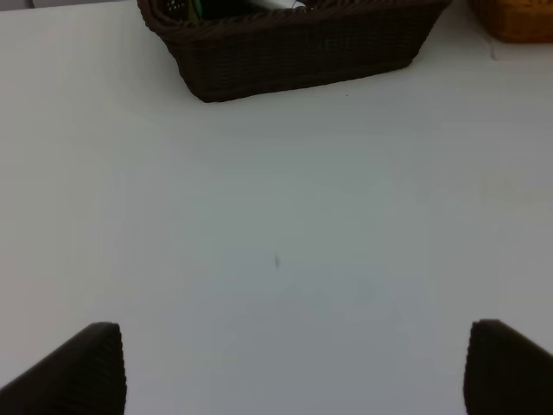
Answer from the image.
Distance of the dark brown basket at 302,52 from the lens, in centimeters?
49.3 centimeters

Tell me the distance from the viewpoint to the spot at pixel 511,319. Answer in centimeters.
39.1 centimeters

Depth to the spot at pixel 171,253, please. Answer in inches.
16.8 inches

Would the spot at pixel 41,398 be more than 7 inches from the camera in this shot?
nope

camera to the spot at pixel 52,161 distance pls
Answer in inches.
19.0 inches

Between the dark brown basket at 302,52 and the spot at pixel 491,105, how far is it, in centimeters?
19.9 centimeters

